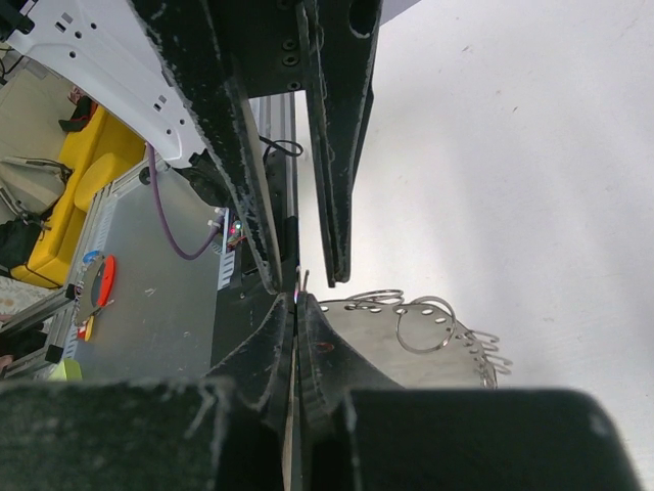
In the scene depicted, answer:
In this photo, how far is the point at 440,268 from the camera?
1.370ft

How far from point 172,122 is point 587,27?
443 mm

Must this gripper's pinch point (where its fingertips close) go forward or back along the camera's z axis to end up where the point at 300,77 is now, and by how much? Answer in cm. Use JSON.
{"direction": "back", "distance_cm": 2.6}

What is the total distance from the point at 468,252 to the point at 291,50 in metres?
0.33

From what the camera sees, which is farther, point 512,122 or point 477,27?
point 477,27

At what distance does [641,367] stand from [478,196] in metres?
0.19

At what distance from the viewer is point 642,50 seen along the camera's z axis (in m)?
0.41

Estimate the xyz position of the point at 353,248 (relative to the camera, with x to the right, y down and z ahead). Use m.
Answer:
(0.028, 0.003, 0.488)

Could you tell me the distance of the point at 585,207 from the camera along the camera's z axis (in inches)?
14.67

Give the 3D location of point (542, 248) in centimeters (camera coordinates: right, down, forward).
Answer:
(17.8, 0.2, 37.5)

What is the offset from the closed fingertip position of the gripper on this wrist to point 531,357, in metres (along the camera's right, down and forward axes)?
(0.164, 0.065, 0.190)

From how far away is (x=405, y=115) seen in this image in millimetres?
549

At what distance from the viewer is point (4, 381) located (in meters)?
0.78

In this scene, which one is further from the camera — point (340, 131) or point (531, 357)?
point (531, 357)

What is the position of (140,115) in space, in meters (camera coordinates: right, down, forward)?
(-0.198, -0.138, 0.456)

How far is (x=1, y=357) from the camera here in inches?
33.54

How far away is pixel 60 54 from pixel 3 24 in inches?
1.83

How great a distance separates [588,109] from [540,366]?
0.796 feet

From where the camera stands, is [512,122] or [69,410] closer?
[69,410]

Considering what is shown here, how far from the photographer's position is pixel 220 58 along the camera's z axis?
0.11 metres

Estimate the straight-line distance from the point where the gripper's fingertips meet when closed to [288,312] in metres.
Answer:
0.03

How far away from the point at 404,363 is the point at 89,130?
9.933 ft

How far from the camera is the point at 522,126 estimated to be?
1.463ft

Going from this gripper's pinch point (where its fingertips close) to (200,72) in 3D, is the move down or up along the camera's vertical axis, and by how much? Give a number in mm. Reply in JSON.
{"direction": "up", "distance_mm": 64}

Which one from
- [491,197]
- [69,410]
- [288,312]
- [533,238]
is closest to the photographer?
[69,410]

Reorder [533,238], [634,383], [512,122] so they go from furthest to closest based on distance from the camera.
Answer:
1. [512,122]
2. [533,238]
3. [634,383]

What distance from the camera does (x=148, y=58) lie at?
0.45 meters
